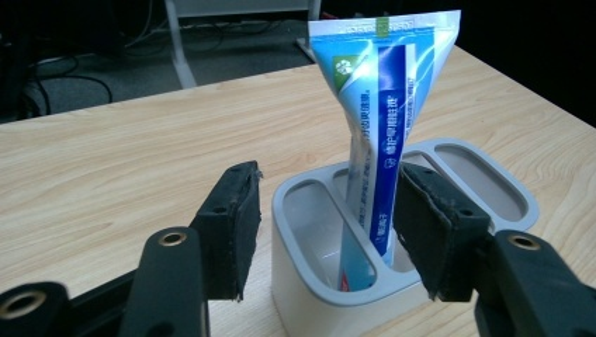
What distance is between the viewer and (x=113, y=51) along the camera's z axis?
1.273 m

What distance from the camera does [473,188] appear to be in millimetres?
201

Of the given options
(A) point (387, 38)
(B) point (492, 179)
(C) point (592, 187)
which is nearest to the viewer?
(A) point (387, 38)

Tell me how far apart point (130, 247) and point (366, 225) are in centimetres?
20.2

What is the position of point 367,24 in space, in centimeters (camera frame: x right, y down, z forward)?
(2.8, -5.8, 12.2)

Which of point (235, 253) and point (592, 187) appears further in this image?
point (592, 187)

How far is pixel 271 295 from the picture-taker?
0.238m

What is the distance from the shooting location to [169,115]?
36.3 centimetres

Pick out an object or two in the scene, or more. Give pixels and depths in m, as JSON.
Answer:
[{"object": "grey holder", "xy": [481, 179], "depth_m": 0.200}]

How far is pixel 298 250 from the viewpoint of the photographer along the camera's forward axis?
5.61 inches

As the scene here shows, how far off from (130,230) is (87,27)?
4.495 feet

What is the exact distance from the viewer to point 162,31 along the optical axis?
1.648 metres

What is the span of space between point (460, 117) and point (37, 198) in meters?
0.497

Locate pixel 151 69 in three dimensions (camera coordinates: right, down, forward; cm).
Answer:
(-71.2, -48.3, 148.0)

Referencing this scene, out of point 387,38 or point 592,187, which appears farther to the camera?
point 592,187

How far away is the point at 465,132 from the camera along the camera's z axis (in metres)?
0.402

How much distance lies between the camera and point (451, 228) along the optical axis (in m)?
0.071

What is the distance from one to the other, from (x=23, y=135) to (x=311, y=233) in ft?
1.084
